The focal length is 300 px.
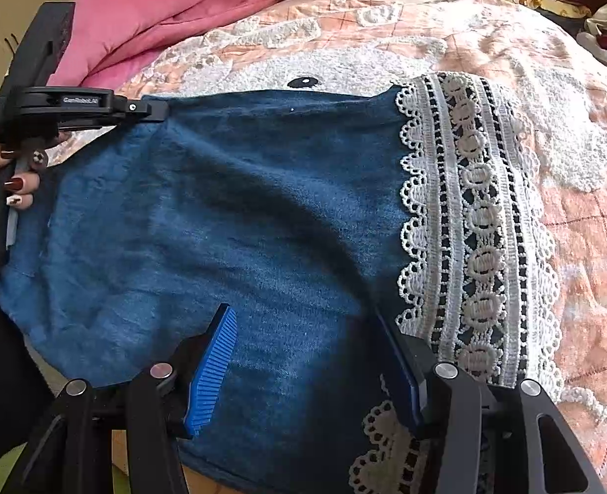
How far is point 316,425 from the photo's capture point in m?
0.093

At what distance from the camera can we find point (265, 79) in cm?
27.7

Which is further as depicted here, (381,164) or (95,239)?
(95,239)

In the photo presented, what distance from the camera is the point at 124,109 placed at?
0.667 feet

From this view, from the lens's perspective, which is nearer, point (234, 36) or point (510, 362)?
point (510, 362)

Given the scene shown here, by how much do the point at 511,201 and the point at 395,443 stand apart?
0.102 meters

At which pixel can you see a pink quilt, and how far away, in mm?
(157, 11), 520 mm

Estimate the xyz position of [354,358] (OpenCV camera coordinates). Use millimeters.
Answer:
(18, 39, 101)

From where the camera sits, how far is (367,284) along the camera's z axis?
11.3cm

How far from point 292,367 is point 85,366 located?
13.2 cm

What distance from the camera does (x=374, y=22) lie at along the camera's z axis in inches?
13.44

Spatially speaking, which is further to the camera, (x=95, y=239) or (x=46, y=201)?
(x=46, y=201)

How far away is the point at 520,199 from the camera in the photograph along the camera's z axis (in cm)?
10.4

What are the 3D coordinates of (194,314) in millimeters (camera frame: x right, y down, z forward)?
(-49, 31, 130)

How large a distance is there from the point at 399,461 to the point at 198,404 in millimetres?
63

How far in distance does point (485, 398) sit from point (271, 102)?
20.3 cm

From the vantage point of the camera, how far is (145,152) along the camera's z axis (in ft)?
0.700

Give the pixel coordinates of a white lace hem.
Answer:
(474, 218)

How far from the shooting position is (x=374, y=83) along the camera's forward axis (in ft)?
0.705
